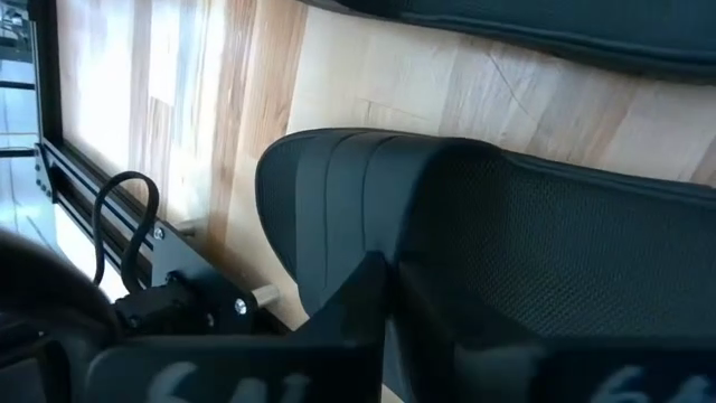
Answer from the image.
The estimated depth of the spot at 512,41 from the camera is 12 cm.
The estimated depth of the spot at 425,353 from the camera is 7 cm.
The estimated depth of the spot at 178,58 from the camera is 28 cm.
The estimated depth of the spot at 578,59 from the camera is 12 cm.
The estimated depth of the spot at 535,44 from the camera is 12 cm.
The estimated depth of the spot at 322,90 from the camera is 19 cm.
